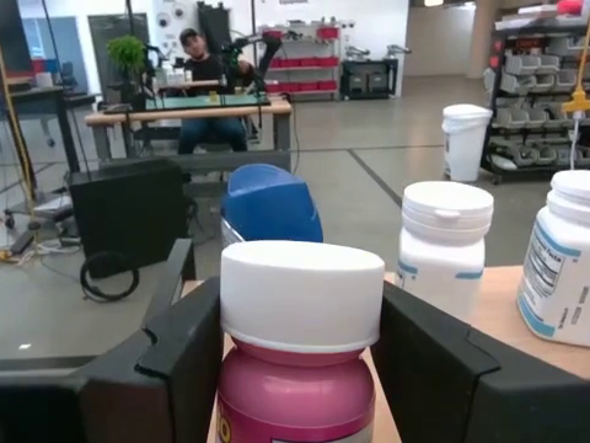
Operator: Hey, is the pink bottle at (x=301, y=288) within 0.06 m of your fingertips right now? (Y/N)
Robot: Y
